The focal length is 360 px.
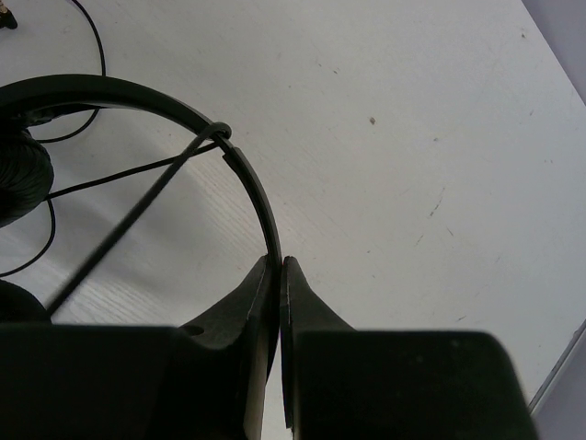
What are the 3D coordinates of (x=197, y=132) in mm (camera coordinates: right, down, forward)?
(-33, -30, 125)

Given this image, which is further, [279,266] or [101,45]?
[101,45]

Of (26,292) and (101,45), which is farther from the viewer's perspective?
(101,45)

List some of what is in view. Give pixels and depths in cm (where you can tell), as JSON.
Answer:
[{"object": "cord", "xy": [122, 229]}, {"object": "thin headband", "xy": [137, 96], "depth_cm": 12.3}]

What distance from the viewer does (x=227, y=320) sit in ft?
0.27

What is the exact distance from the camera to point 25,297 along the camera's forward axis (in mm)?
169

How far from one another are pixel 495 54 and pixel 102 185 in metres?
0.40

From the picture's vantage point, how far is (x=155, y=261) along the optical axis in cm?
28.9

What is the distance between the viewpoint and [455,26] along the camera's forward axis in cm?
35.8

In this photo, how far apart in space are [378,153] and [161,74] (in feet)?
0.66

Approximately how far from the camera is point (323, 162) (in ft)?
1.07

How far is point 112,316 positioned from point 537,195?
45.7cm

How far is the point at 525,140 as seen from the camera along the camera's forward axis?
39.9 centimetres

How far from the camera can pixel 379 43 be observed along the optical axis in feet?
1.10

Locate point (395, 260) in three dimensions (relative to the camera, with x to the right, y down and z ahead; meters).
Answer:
(0.102, 0.040, 0.359)

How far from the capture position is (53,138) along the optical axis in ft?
0.85

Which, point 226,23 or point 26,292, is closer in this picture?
point 26,292

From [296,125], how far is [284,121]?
0.01 m
